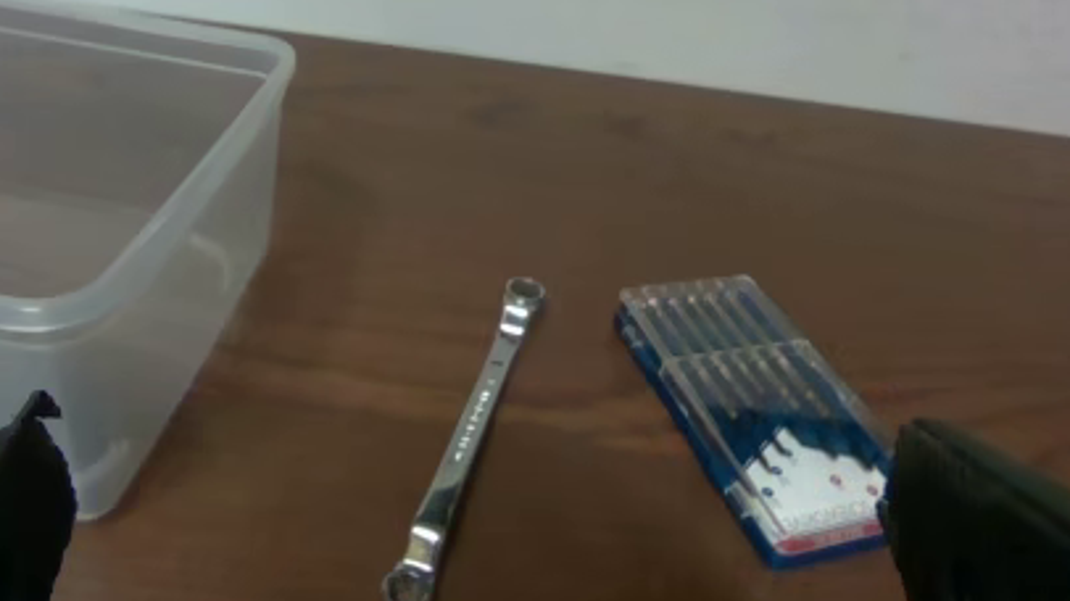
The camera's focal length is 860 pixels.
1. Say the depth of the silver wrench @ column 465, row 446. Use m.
0.314 metres
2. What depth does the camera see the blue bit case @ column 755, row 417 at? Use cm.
33.2 centimetres
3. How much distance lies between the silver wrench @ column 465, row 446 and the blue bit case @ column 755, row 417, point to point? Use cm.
11.5 centimetres
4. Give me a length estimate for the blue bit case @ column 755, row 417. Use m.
0.134 metres
